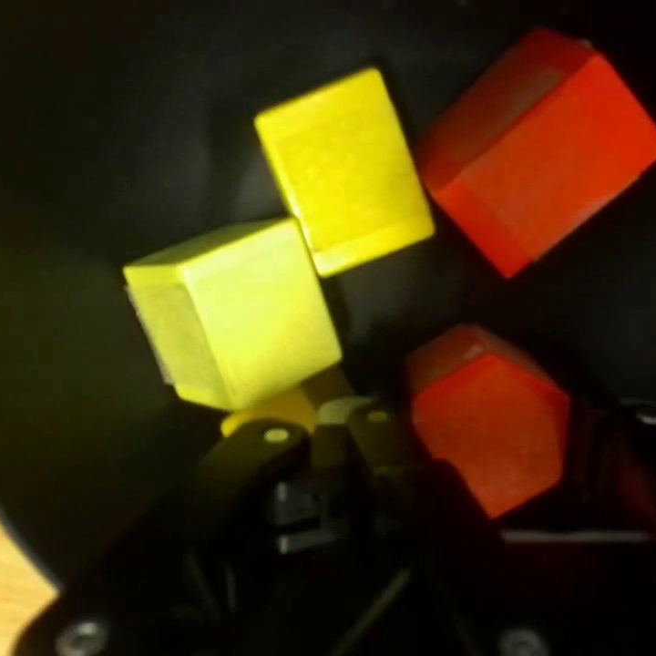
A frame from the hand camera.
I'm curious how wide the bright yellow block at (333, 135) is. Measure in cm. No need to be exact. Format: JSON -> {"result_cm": 3}
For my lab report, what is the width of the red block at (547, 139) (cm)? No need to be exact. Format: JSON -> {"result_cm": 4}
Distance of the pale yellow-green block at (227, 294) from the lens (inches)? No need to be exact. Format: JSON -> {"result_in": 6}
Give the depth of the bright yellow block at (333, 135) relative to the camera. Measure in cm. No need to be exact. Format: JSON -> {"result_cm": 15}
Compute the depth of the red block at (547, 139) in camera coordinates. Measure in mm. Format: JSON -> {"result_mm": 135}
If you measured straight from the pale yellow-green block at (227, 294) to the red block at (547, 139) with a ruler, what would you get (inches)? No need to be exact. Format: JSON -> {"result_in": 3}
